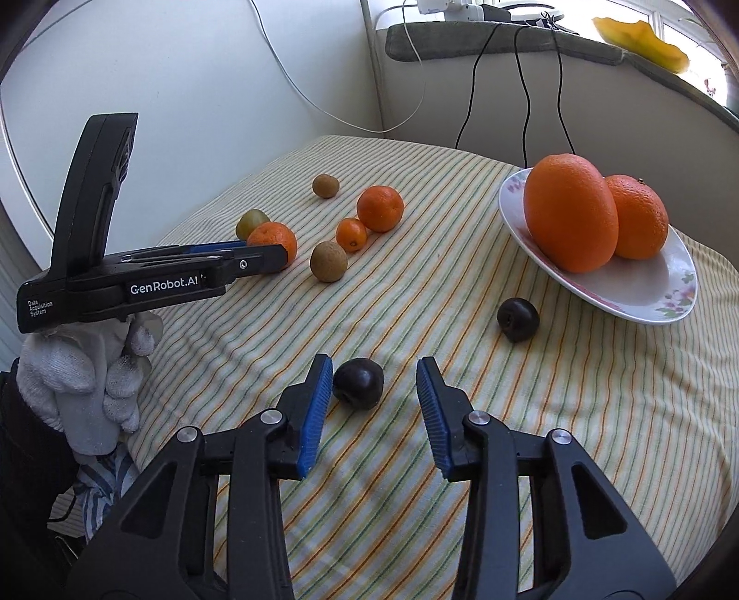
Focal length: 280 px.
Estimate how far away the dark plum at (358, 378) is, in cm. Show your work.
Physical span ≈ 2.4 cm
Endpoints: (355, 409), (361, 357)
Apparent span = √((361 - 355)² + (409 - 357)²) = 52 px
Distance from the camera = focal length · physical span / apparent span = 280 · 2.4 / 52 = 12.9 cm
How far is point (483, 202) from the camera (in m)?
0.231
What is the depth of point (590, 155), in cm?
31.0
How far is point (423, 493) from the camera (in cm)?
9.5
